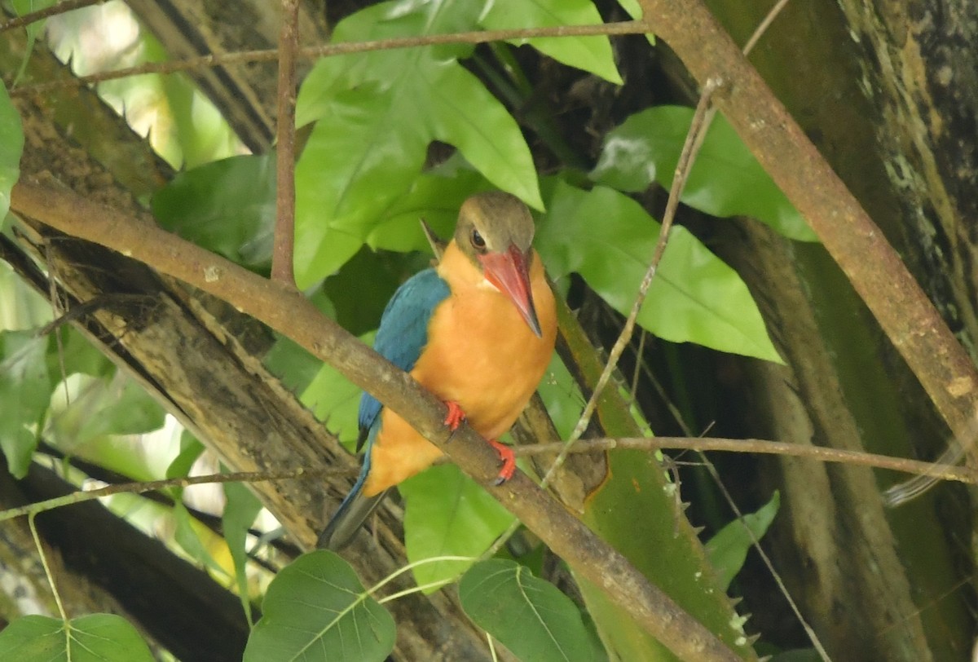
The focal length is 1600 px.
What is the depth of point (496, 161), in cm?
125.6
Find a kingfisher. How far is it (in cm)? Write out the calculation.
Location: (459, 350)
Edge pixels: (336, 549), (529, 212)
Apparent size = √((529 - 336)² + (549 - 212)²) = 388 px
Actual size ≈ 31.6 cm
Depth = focal length × actual size / apparent size = 1600 × 31.6 / 388 = 130.3 cm
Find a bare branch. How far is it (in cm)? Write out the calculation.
Location: (347, 50)
Edge pixels: (10, 94), (645, 25)
Apparent size = √((645 - 10)² + (94 - 25)²) = 639 px
Actual size ≈ 42.1 cm
Depth = focal length × actual size / apparent size = 1600 × 42.1 / 639 = 105.4 cm
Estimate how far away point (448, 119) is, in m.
1.271
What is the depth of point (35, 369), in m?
1.407
